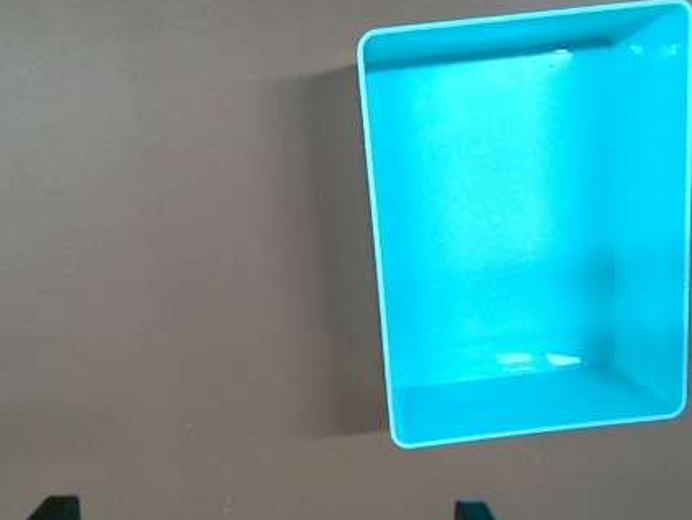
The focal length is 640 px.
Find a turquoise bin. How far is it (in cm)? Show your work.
Location: (530, 135)
Edges: (374, 237), (689, 210)
Size in pixels = sqrt((689 - 374)^2 + (237 - 210)^2) = 316 px
Real size ≈ 25.1 cm
Depth = focal length * real size / size in pixels = 640 * 25.1 / 316 = 50.8 cm
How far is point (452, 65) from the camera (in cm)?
54.9
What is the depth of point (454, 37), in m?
0.485
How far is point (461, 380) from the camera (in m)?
0.609
